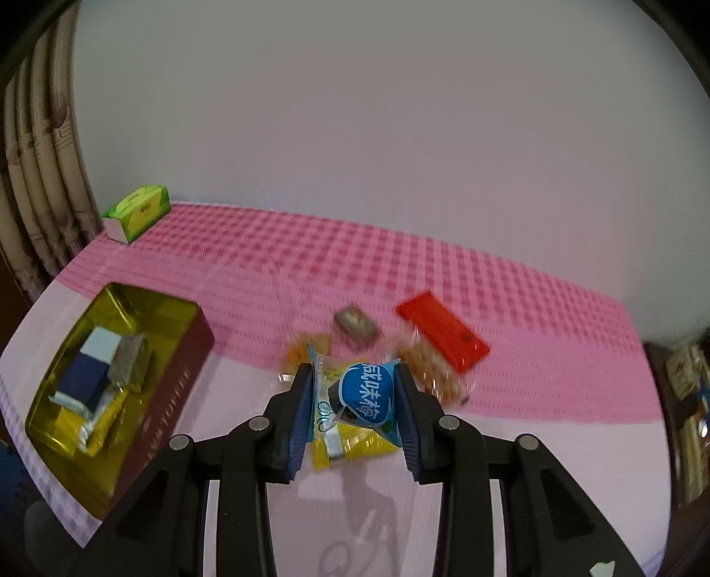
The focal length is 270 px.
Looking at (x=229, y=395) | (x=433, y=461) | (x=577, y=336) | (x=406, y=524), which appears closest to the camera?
(x=433, y=461)

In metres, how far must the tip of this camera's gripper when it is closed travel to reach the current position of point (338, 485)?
0.12

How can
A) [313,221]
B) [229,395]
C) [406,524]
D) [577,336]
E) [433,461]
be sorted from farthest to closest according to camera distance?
[313,221] → [577,336] → [229,395] → [406,524] → [433,461]

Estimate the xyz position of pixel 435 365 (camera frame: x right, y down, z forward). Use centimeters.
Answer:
(7.9, 6.1, 24.9)

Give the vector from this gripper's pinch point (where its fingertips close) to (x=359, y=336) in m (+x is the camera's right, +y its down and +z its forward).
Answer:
(0.004, -0.002, 0.140)

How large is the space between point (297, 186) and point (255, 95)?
0.18m

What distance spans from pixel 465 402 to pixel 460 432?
0.665ft

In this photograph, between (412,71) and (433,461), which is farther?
(412,71)

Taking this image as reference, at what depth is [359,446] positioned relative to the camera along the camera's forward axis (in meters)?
0.19

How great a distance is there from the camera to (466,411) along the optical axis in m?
0.23

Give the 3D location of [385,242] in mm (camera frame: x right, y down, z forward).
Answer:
(50, -93, 422)

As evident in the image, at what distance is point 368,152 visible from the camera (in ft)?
1.21

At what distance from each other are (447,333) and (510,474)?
0.24m

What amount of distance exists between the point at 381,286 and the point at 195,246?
30.5 cm

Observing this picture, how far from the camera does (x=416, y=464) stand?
2.54 inches

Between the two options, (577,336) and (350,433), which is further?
(577,336)

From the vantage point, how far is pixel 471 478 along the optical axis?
0.05 m

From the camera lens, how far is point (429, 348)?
264 mm

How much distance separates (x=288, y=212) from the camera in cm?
46.5

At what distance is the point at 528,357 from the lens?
28.4cm

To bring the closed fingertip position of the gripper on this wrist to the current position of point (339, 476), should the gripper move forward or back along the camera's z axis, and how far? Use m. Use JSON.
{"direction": "forward", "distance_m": 0.060}

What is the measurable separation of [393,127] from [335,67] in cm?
12.8

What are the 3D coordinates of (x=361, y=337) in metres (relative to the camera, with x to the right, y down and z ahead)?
(0.008, 0.036, 0.269)

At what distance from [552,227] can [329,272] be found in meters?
0.38

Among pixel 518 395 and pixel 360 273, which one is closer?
pixel 518 395

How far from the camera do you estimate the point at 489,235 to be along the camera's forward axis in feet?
1.34

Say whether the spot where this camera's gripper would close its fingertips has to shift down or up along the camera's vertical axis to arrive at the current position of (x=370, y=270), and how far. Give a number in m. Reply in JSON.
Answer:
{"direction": "up", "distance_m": 0.078}
